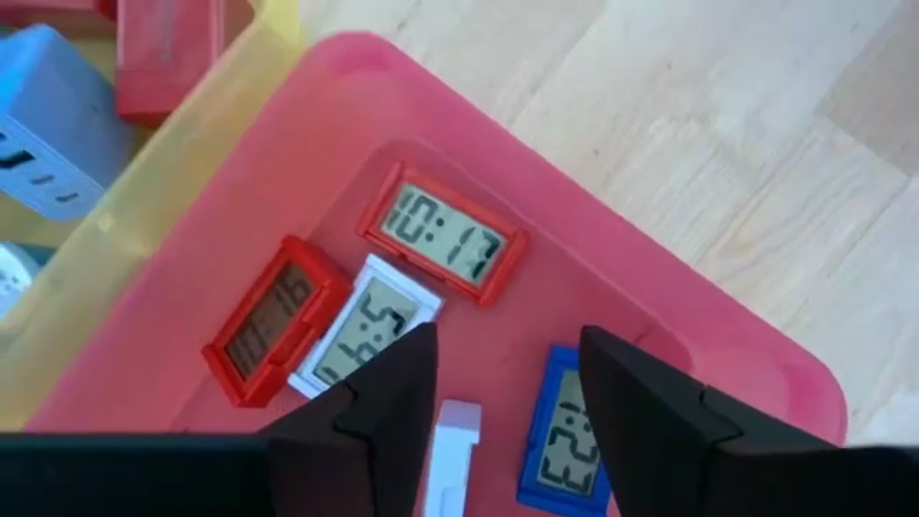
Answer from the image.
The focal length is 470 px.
Q: Between the red clock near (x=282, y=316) and the image centre, which has the smaller pixel x-coordinate, the object or the centre?
A: the object
Q: From the camera's perspective, if the gripper moves sideways to knock the red clock aside, is the gripper side farthest from the red clock its left or right?
A: right
